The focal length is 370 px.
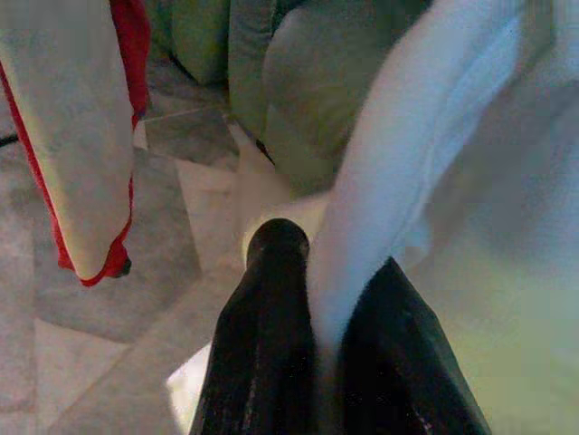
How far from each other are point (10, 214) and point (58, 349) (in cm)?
28.9

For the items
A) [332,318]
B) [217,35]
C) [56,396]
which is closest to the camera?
[332,318]

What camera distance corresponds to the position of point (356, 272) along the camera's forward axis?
6.1 centimetres

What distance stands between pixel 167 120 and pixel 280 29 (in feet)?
1.41

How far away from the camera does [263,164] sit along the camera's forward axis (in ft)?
3.02

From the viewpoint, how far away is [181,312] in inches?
27.27

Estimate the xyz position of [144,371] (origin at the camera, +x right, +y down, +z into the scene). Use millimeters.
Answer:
(-253, 263, 630)

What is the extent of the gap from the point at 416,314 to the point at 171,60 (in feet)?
3.62

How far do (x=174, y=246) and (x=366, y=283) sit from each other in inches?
29.25

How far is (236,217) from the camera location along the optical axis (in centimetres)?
83.0

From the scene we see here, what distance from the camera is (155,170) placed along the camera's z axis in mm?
834

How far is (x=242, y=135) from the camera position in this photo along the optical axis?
95.1 centimetres

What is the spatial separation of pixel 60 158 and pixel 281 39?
42.8 centimetres

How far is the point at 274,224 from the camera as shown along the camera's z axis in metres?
0.09

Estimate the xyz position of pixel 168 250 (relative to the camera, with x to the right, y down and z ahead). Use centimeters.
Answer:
(-25.0, 6.5, 75.0)

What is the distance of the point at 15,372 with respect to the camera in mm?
584

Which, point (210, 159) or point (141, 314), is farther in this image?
point (210, 159)

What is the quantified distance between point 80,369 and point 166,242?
26.9 cm

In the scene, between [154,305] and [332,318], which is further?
[154,305]

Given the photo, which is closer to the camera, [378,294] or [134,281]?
[378,294]

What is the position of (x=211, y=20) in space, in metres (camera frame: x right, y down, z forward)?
(-0.175, -0.439, 0.801)

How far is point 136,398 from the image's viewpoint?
60.8cm

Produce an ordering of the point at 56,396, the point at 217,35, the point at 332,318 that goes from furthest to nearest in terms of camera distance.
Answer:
the point at 217,35, the point at 56,396, the point at 332,318
